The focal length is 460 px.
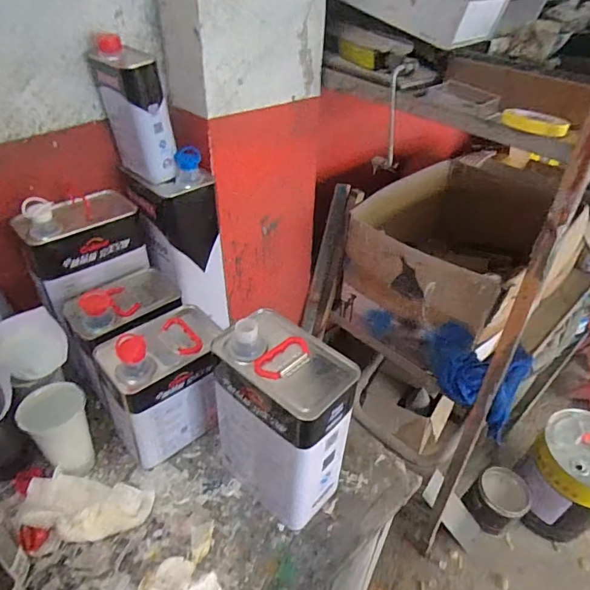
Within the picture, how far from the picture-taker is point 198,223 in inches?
30.68

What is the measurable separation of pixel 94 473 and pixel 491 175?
117.1cm

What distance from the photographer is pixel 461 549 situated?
1.380m

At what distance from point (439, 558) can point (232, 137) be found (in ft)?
4.302

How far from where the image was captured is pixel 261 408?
1.749 feet

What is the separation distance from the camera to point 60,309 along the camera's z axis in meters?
0.713

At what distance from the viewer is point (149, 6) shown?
0.720 metres

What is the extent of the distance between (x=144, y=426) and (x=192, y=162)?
15.96 inches

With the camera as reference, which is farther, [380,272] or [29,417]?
[380,272]

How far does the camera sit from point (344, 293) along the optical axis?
44.62 inches

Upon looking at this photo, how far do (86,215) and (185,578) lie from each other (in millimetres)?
536

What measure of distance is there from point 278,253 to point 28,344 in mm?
522

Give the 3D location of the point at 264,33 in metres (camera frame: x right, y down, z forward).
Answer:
(-0.050, -0.425, 0.750)

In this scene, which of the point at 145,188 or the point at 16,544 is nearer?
the point at 16,544

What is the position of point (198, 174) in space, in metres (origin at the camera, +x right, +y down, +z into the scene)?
(-0.159, -0.199, 0.760)

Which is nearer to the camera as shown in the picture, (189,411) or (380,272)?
(189,411)

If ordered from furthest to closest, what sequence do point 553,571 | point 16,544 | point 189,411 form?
point 553,571
point 189,411
point 16,544

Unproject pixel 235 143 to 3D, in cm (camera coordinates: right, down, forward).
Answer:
(-10.5, -26.8, 81.5)

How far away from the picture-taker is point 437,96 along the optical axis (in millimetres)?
759

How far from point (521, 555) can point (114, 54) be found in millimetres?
1616

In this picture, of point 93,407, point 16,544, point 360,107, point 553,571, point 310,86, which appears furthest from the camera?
point 553,571

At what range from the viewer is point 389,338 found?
3.630ft

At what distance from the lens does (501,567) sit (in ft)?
4.406
